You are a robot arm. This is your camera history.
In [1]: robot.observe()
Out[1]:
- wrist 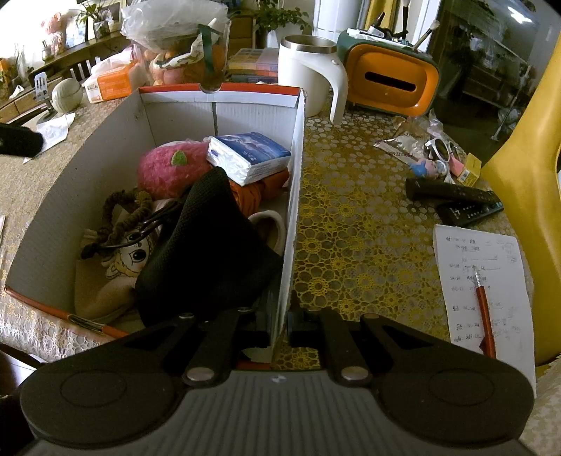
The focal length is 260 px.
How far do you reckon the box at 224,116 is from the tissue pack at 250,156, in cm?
approximately 11.3 cm
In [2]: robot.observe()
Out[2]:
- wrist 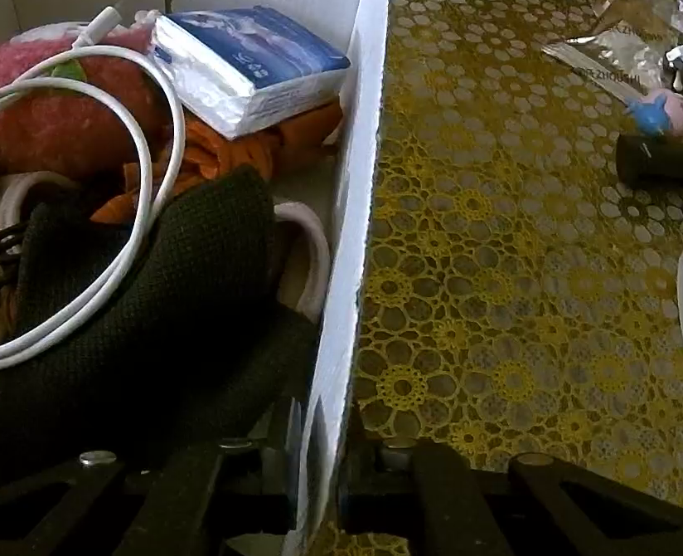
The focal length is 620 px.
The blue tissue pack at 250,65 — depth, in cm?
approximately 20.5 cm
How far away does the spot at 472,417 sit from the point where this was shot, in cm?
approximately 24.0 cm
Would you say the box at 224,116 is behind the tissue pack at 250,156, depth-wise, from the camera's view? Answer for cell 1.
yes
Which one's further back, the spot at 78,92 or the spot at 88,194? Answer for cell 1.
the spot at 78,92
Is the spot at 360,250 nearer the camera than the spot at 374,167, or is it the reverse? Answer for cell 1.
the spot at 360,250
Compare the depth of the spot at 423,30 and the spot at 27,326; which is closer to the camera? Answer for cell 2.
the spot at 27,326
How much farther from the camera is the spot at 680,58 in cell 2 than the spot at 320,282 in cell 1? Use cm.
8.8 cm
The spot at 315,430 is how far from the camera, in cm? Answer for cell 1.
approximately 3.7 cm
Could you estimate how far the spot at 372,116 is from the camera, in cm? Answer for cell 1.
approximately 43.8 cm
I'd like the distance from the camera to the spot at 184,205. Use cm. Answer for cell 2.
approximately 17.9 cm
